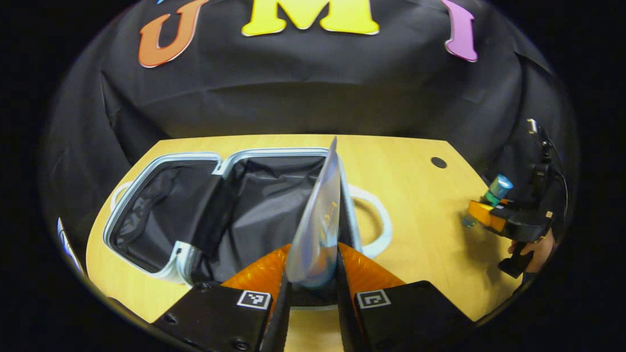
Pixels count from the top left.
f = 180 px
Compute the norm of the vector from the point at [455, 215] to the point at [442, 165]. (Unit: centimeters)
That's roughly 18.7 cm.

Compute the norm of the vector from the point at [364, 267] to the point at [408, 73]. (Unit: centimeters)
That's roughly 49.1 cm.

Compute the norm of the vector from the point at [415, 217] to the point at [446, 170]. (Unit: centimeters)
That's roughly 22.2 cm.

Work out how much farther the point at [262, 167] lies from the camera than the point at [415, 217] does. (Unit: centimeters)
5.7 cm.

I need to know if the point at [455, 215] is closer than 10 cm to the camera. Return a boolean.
false

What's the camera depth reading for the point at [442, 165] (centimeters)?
Close to 40.5 cm.

